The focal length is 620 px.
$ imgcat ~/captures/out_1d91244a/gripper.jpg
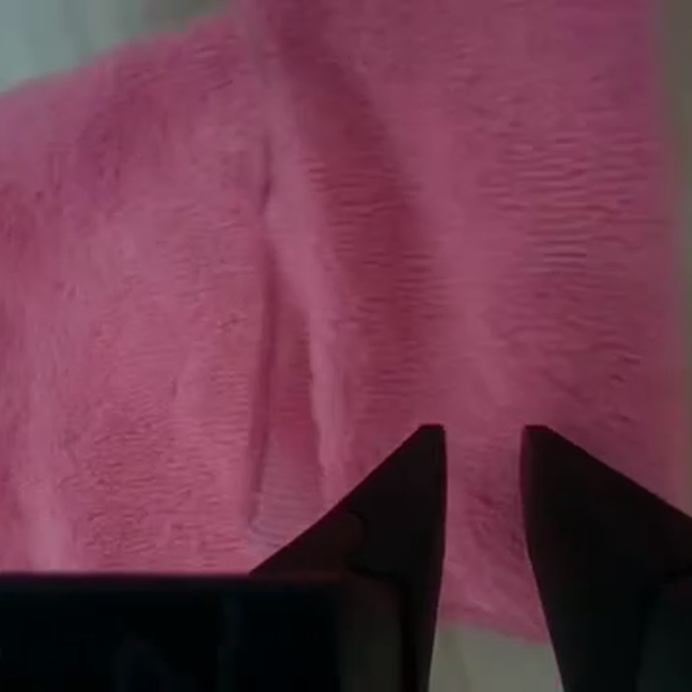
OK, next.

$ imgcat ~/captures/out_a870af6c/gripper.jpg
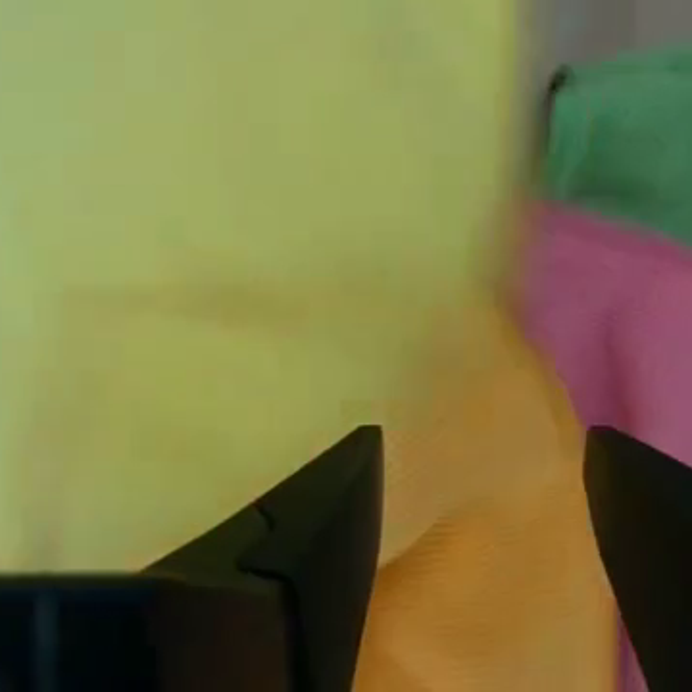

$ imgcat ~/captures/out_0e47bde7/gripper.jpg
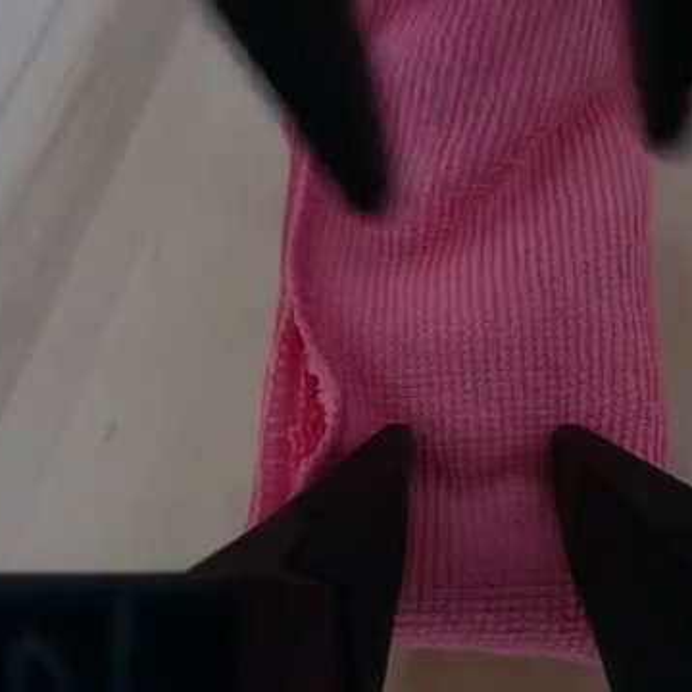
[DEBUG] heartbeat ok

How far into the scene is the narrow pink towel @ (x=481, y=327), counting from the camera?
Approximately 119 mm

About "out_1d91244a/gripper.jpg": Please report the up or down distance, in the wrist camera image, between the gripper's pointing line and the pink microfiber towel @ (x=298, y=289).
18 mm up

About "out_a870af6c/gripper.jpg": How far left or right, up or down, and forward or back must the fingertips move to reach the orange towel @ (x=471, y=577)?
1 mm to the left, 51 mm down, 31 mm forward

